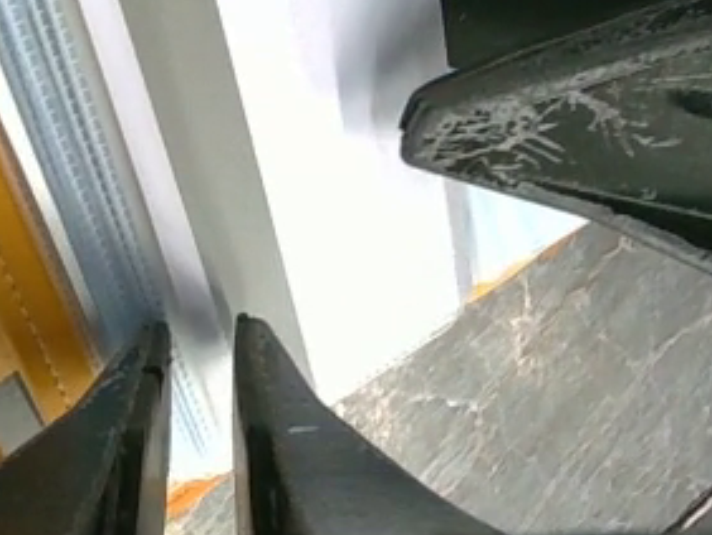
Operator: Estimate the distance from the camera to the point at <324, 475>.
Robot: 8.9cm.
Operator: What's the depth to the point at <228, 281>?
Robot: 14.9cm.
Operator: Check whether the distance from the camera to the point at <677, 518> is below 20cm. True or false?
Robot: False.
Operator: For this image, is the camera closer to the point at <690, 306> or not, when compared with the point at <21, 407>? True or false?
Robot: False.
Operator: Give the depth of the point at <13, 147> relative to the camera.
Robot: 12.1cm.
Operator: Depth of the point at <220, 44> from the viewer?
Robot: 13.1cm.
Operator: Using depth, how far is the point at <677, 518> from the point at <324, 475>?
Robot: 25.4cm.
